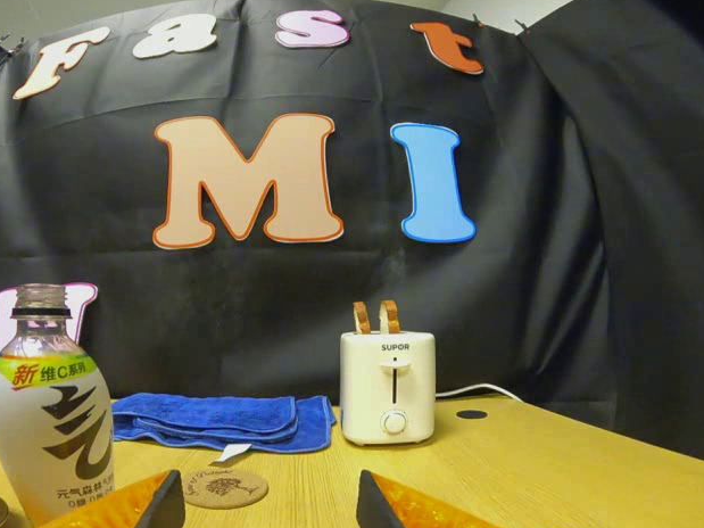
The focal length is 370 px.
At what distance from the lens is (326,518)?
0.25 m

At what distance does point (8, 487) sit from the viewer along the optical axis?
0.606 feet

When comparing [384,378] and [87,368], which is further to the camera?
[384,378]

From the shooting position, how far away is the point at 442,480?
32.0cm

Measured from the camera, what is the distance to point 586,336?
2.466ft

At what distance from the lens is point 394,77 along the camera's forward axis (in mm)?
807

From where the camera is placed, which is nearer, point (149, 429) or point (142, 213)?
point (149, 429)

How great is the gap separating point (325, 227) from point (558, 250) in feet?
1.80

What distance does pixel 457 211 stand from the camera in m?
0.77

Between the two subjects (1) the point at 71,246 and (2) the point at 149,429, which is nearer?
(2) the point at 149,429

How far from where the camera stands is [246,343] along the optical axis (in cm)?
69.9

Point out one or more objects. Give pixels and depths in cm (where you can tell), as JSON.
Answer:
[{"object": "folded blue towel", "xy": [223, 419], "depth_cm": 49.9}, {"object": "round coaster", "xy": [225, 488], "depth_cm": 29.9}, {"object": "black cloth wall", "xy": [632, 242]}, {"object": "wooden table", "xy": [576, 504]}, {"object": "white toaster", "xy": [388, 385], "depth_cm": 43.9}, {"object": "water bottle", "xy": [49, 413]}]

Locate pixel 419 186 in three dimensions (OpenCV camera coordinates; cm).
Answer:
(14.7, -19.1, 76.5)

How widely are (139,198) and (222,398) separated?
51.1cm

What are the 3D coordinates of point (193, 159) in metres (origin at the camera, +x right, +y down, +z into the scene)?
(-0.329, -0.270, 0.719)

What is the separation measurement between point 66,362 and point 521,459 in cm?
46.8

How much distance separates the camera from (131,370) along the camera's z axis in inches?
24.18

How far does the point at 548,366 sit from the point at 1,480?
103.8cm
